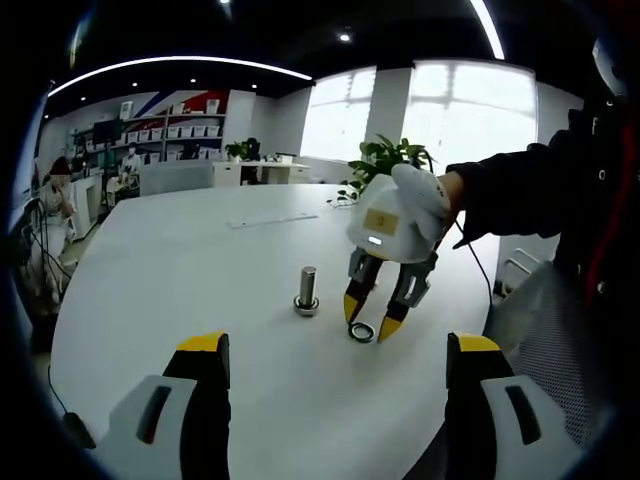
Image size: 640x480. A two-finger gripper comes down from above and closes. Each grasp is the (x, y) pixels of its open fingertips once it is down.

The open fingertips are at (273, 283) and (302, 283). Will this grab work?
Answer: No

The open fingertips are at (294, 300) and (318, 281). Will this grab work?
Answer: Yes

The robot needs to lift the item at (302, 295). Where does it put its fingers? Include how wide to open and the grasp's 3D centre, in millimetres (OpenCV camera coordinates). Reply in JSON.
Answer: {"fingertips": [[292, 291], [321, 290]], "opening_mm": 38, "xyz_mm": [-30, 60, 267]}

